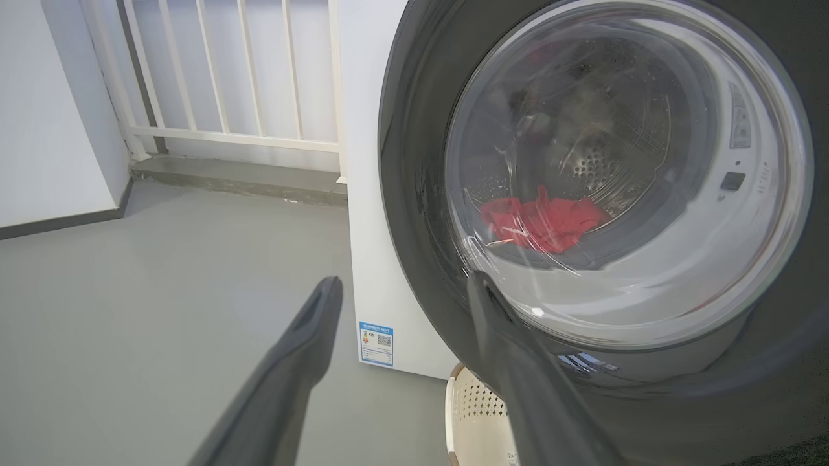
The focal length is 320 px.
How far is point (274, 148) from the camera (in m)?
1.241
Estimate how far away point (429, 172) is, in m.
0.393
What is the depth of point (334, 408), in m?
0.526
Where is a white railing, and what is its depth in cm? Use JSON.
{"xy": [250, 71], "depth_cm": 101.1}
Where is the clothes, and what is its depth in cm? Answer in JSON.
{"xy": [544, 224], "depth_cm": 44.7}
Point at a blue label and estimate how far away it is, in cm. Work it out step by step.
Pixel: (377, 344)
Edges: (359, 344), (393, 344)
Apparent size = 393 - 359 = 34 px
Actual size: about 6.1 cm
Distance from the camera = focal length * actual size / apparent size = 320 * 6.1 / 34 = 57.4 cm
